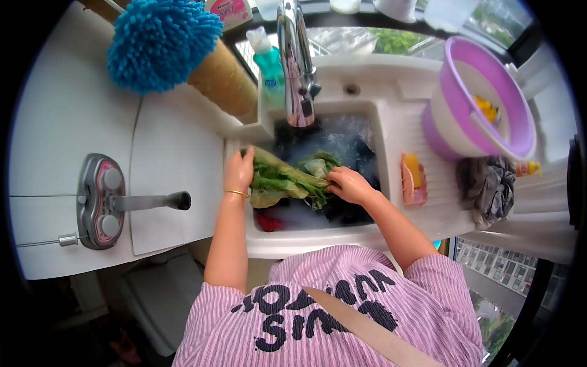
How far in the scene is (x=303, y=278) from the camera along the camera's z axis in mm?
343

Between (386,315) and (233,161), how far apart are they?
0.41m

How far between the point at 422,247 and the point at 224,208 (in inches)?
17.22

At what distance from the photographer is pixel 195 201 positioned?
1.371 ft

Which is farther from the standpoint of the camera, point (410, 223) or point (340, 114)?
point (340, 114)

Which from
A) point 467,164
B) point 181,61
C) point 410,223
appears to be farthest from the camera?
point 467,164

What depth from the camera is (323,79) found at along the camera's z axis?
0.56 m

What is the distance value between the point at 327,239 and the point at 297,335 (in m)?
0.40

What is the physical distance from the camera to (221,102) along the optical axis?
0.43 m

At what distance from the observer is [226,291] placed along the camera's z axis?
304mm

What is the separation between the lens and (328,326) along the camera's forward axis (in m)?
0.17

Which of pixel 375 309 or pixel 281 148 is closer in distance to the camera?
pixel 375 309

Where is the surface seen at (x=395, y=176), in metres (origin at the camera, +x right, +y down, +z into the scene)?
(0.299, -0.022, 0.509)

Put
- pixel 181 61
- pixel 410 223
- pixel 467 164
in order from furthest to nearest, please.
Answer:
pixel 467 164 → pixel 410 223 → pixel 181 61

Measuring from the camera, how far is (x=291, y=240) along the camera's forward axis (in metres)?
0.57

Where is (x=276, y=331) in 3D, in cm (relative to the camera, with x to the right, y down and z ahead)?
(-2.5, 18.5, 18.0)

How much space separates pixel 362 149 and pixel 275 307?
53.4 cm

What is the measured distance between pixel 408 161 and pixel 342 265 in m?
0.36

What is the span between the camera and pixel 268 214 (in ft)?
2.00

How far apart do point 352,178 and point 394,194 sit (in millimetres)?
147

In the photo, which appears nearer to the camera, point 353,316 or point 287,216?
point 353,316

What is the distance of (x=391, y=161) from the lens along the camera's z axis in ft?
1.69

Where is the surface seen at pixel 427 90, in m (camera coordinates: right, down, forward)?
(0.477, -0.339, 0.497)
